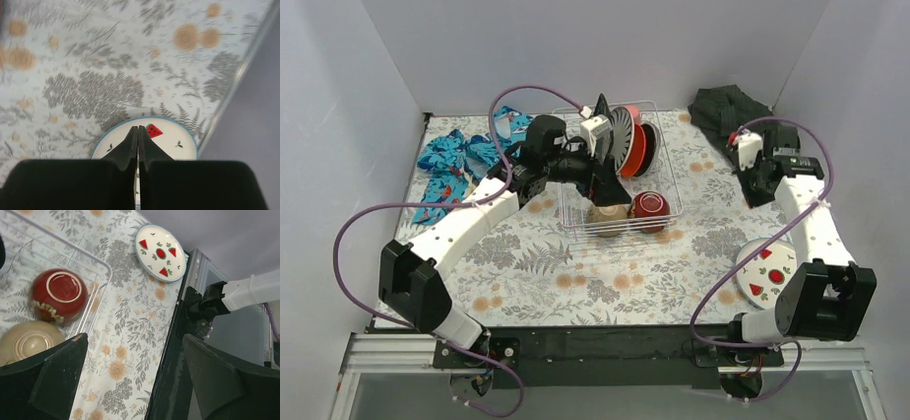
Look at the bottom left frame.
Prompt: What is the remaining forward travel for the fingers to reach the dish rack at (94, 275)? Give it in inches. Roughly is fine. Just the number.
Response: 11

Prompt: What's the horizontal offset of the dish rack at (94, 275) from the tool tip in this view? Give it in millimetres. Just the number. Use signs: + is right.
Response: -107

